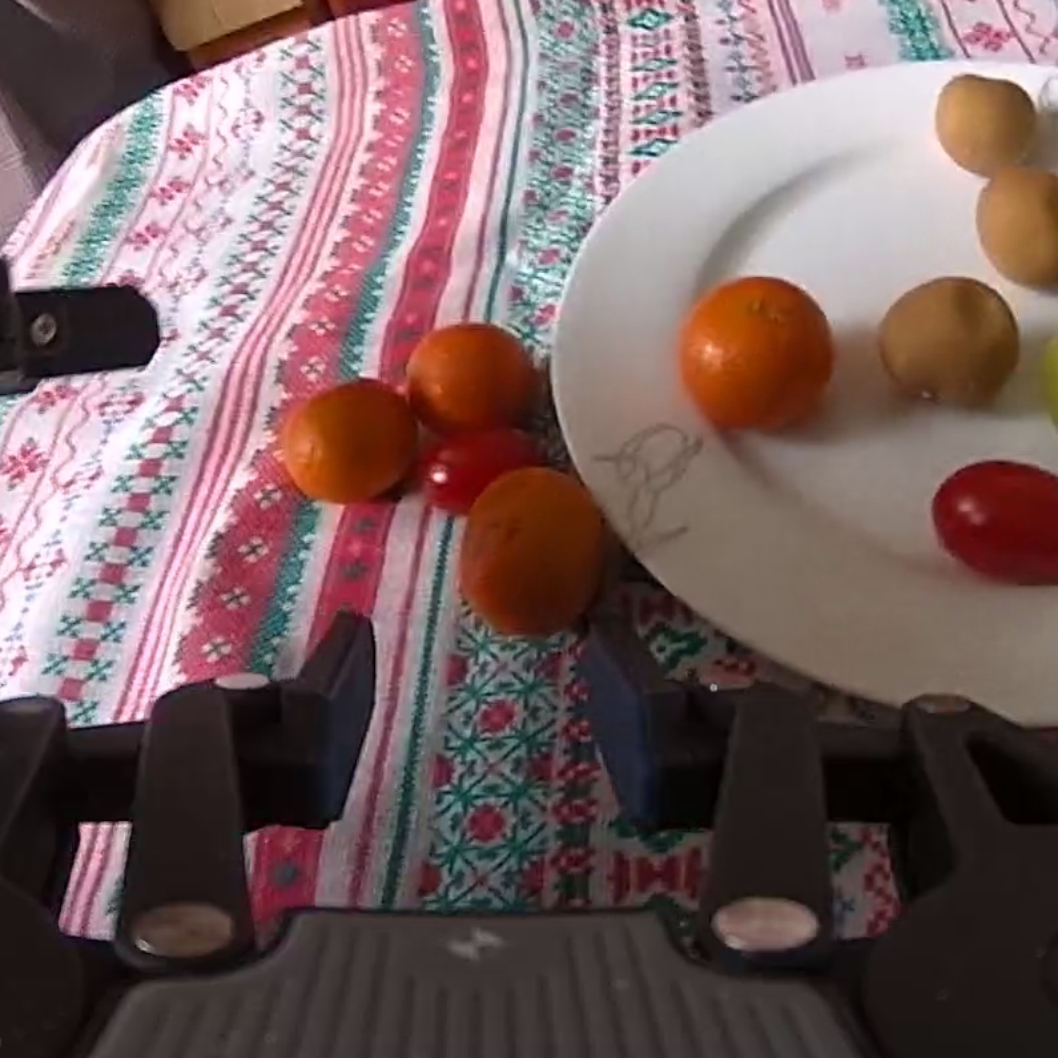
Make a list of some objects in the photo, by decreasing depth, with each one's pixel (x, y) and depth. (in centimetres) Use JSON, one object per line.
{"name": "brown round fruit", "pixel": [986, 125], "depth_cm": 22.2}
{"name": "brown round fruit", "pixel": [471, 375], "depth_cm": 21.9}
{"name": "brown round fruit", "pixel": [354, 441], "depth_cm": 21.5}
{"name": "red cherry tomato", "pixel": [457, 470], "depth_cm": 20.7}
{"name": "brown round fruit", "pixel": [755, 352], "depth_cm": 18.8}
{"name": "brown round fruit", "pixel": [534, 544], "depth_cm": 18.1}
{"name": "brown round fruit", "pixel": [946, 341], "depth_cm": 17.9}

